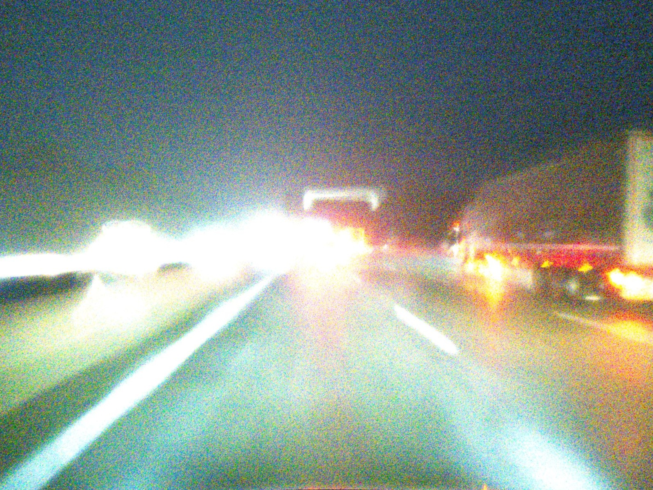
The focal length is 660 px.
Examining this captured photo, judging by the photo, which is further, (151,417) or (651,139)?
(651,139)

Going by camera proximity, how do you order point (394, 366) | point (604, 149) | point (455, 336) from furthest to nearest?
point (604, 149)
point (455, 336)
point (394, 366)

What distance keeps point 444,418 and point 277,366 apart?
2.87 m

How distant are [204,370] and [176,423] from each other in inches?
80.8

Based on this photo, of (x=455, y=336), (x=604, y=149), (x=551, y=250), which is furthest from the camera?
(x=551, y=250)

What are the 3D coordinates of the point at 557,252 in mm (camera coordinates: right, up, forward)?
(6559, -220, 18729)

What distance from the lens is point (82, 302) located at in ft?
28.0

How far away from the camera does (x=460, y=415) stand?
236 inches

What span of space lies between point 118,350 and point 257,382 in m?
2.98

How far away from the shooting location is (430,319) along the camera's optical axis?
12128 mm

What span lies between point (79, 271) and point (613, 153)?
37.7ft

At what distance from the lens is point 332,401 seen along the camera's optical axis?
6275mm

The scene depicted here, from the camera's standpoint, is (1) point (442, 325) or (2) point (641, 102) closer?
(1) point (442, 325)

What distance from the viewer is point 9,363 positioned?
20.5 ft

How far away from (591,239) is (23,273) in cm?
1296

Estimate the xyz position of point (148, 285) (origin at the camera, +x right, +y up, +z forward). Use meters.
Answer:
(-3.19, -0.69, 11.84)

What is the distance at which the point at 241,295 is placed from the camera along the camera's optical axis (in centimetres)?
1821

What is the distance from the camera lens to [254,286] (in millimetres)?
21604

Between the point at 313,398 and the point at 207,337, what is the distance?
4.30m

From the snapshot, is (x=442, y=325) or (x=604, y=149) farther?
(x=604, y=149)

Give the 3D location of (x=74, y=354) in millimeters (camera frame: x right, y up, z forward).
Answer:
(-2941, -1212, 7682)

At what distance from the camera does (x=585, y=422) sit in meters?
5.59

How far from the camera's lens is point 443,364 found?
8126mm
